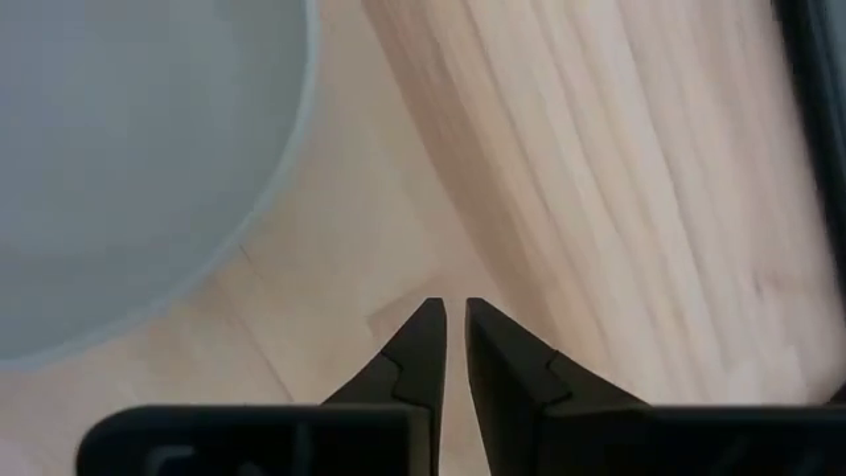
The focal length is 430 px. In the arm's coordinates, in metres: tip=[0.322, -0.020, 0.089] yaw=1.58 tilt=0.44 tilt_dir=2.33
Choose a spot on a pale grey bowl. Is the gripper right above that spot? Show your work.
Pale grey bowl: pixel (156, 86)
Where the gripper would land: (371, 266)
Gap right in the image ≈ -0.087 m
Gap up in the image ≈ 0.074 m
Image right, in the arm's axes = (cos(yaw), sin(yaw)) = (cos(1.58), sin(1.58)) = (-0.009, 1.000)
Image up, in the arm's axes = (-sin(yaw), cos(yaw)) = (-1.000, -0.009)
Move = gap right × image right + gap up × image up = -0.087 × (-0.009, 1.000) + 0.074 × (-1.000, -0.009) = (-0.073, -0.088) m
Target = tip + move = (0.322, -0.020) + (-0.073, -0.088) = (0.249, -0.108) m
Length of the move = √((-0.073)² + (-0.088)²) = 0.114 m
Lined up (within 0.02 m)? 0.114 ≥ 0.02, so no
